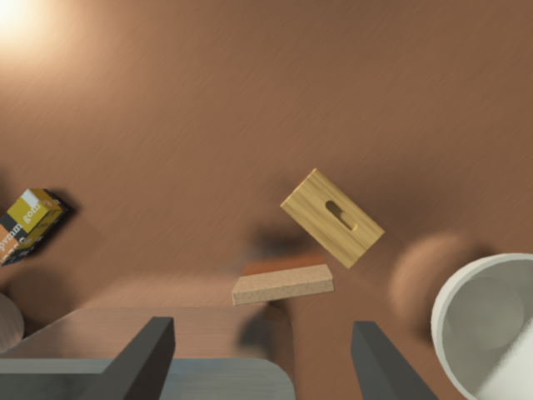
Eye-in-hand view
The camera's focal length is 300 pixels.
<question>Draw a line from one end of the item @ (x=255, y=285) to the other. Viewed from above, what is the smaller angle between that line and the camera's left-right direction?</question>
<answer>About 10 deg.</answer>
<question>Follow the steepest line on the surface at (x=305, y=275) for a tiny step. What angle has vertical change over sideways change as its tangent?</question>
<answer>About 90 deg.</answer>
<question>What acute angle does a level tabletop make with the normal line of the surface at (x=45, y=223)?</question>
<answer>About 1 deg.</answer>
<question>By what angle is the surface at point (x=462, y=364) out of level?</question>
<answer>About 54 deg.</answer>
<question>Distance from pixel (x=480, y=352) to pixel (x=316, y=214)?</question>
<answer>About 5.5 inches.</answer>
